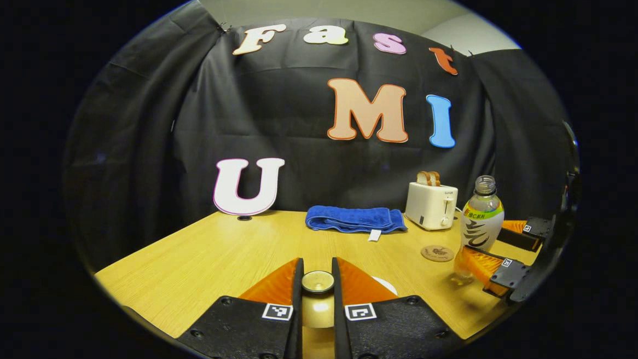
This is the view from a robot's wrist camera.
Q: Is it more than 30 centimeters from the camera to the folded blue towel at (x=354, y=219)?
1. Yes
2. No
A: 1
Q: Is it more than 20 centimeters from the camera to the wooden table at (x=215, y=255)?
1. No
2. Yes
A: 2
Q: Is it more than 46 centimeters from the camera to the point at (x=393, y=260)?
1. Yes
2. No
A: 2
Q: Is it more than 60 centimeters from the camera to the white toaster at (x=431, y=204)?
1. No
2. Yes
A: 1
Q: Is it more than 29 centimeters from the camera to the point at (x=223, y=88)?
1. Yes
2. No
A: 1
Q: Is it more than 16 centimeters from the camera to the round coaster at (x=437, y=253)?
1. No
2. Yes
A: 2
